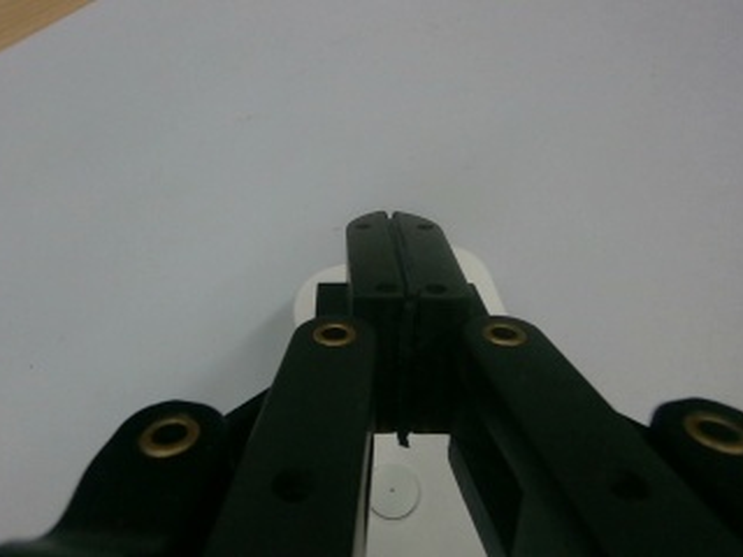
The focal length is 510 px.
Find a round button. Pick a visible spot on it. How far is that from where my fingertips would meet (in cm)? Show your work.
Where the fingertips would meet: at (400, 287), depth ≈ 11.2 cm
Round button: at (393, 500), depth ≈ 14.0 cm
Ahead = object depth − fingertip depth = 14.0 − 11.2 = 2.8 cm
Right of the fingertips ≈ 0.1 cm
Down from the fingertips ≈ 6.0 cm
Total distance = √(ahead² + right² + down²) = √(2.8² + 0.1² + 6.0²) = 6.6 cm
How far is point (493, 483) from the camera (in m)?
0.070
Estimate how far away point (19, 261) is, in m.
0.213
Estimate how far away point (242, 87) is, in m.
0.262
